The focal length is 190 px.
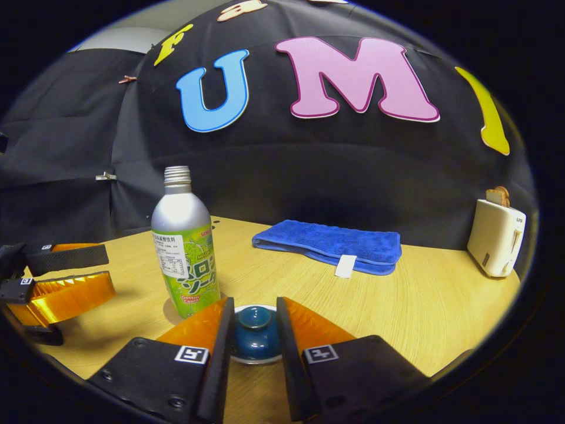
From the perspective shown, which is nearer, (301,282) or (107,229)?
(301,282)

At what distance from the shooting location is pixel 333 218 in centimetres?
50.2

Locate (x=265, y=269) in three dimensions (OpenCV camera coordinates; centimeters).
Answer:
(-3.0, 12.4, 34.3)

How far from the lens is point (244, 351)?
9.4cm

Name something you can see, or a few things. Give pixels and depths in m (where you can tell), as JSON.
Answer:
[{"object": "blue lid", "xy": [255, 330], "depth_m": 0.109}, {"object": "blue towel", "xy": [330, 244], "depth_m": 0.404}, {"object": "toaster", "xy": [495, 244]}]

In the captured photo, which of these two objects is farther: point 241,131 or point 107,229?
point 107,229

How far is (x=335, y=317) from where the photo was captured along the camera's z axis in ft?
0.669

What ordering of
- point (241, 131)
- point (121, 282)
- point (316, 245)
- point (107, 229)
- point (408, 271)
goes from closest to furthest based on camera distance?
point (121, 282) → point (408, 271) → point (316, 245) → point (241, 131) → point (107, 229)

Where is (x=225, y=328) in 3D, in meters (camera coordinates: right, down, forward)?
(-0.031, 0.077, 0.086)

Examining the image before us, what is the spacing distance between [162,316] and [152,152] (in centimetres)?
84.6

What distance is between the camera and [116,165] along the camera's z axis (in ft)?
2.114

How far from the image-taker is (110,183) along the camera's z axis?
645 mm

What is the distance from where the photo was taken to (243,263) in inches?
14.36

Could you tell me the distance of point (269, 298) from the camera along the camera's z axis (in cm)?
25.1

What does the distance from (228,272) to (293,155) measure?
0.354 metres

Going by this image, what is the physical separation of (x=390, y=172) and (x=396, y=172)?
0.017m

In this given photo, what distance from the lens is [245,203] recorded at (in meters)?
0.612

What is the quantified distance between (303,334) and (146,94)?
3.618 ft
